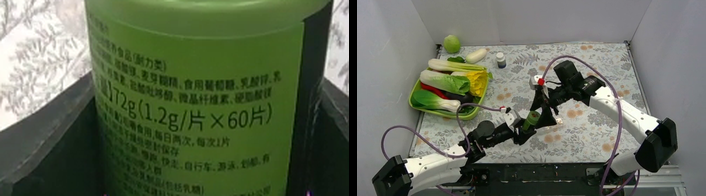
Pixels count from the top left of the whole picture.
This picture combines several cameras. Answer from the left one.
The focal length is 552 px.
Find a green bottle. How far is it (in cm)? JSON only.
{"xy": [203, 25], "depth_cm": 8.6}
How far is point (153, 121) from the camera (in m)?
0.098
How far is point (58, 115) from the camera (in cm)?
10.7
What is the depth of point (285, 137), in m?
0.103
